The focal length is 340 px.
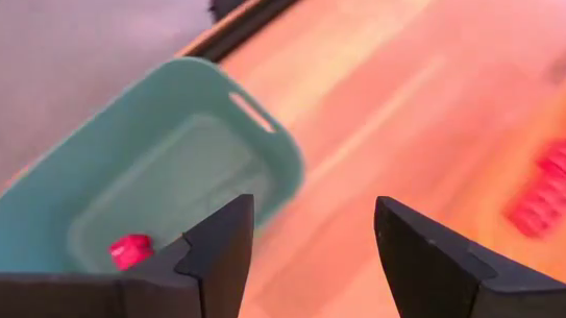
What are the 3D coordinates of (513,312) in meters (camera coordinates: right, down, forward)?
(0.033, 0.022, 0.049)

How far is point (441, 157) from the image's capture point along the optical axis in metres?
0.341

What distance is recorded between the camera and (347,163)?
335 mm

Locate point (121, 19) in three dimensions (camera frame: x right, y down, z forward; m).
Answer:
(-0.659, -0.570, 1.354)

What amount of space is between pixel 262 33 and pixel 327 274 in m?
0.258

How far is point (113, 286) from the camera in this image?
3.6cm

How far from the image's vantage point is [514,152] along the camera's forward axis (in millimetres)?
341

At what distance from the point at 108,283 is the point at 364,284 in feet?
0.995

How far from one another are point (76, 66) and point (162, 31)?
351 mm

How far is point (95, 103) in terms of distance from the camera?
48.88 inches

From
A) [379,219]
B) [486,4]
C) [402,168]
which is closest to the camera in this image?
[379,219]

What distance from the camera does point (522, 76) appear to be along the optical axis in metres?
0.369

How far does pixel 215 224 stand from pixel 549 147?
38.9cm

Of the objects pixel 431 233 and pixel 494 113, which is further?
pixel 494 113

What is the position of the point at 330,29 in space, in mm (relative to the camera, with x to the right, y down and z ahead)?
(53, -144, 374)

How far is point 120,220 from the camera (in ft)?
1.007

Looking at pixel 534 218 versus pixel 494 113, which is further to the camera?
pixel 494 113

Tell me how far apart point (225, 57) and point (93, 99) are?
110.4 centimetres

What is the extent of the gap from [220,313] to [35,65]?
157.1cm

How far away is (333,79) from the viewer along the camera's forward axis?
0.358 metres

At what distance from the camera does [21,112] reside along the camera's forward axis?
1.215 meters

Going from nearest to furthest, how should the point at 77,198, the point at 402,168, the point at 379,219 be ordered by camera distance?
the point at 379,219
the point at 77,198
the point at 402,168

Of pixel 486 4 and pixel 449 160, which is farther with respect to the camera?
pixel 486 4
